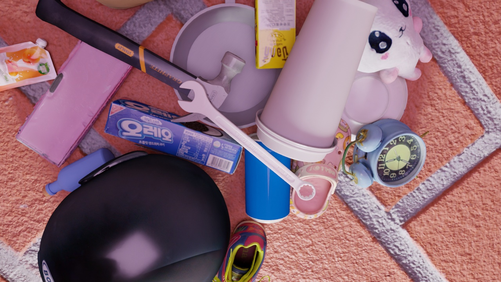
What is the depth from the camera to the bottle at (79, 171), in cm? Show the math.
Edge pixels: (47, 195), (105, 148)
Actual size across the line of sight ≈ 13.1 cm
Size in the image = √((105 - 47)² + (195 - 148)²) = 75 px
Focal length ≈ 360 px
Depth = focal length × actual size / size in the image = 360 × 13.1 / 75 = 62.9 cm
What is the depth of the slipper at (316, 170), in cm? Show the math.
Edge pixels: (341, 118), (311, 218)
Actual size across the line of sight ≈ 18.2 cm
Size in the image = √((341 - 311)² + (218 - 118)²) = 104 px
Depth = focal length × actual size / size in the image = 360 × 18.2 / 104 = 63.0 cm
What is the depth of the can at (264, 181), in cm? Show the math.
Edge pixels: (254, 133), (254, 220)
Actual size across the line of sight ≈ 15.1 cm
Size in the image = 220 - 133 = 87 px
Depth = focal length × actual size / size in the image = 360 × 15.1 / 87 = 62.5 cm
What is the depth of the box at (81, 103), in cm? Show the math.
Edge pixels: (107, 53), (37, 153)
Actual size across the line of sight ≈ 20.5 cm
Size in the image = √((107 - 37)² + (153 - 53)²) = 122 px
Depth = focal length × actual size / size in the image = 360 × 20.5 / 122 = 60.5 cm
